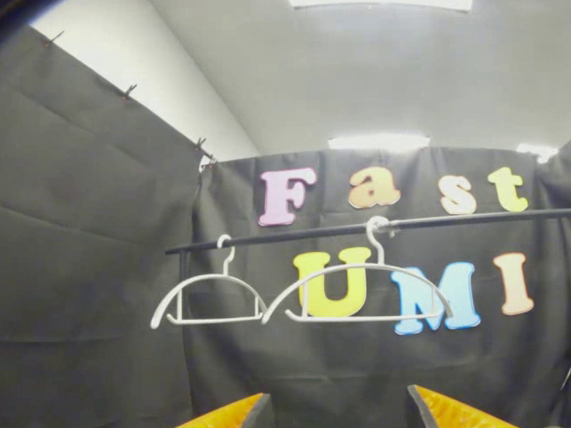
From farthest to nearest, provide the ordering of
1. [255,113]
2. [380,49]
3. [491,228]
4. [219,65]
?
[255,113]
[219,65]
[380,49]
[491,228]

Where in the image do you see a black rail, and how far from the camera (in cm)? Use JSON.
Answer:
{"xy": [390, 225], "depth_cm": 44.8}

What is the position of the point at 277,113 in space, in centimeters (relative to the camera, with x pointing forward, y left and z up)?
(311.6, 13.2, 132.9)

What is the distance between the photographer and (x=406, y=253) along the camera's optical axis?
1054 millimetres

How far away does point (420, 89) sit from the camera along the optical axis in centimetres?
244.5

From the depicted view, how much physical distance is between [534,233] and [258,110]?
2.972m

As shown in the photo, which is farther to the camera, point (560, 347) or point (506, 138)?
point (506, 138)

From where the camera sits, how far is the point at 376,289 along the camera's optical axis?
100.7cm

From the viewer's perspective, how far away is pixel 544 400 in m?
0.472

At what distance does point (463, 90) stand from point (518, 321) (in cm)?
259.1

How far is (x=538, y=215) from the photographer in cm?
36.9

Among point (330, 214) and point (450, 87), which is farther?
point (450, 87)

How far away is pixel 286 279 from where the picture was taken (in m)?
1.128

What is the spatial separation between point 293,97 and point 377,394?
303.8cm

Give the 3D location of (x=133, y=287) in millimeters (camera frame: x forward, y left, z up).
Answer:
(918, 577, -278)

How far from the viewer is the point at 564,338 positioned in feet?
1.869

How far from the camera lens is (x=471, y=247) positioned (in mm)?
958

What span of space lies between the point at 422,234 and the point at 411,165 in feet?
1.391
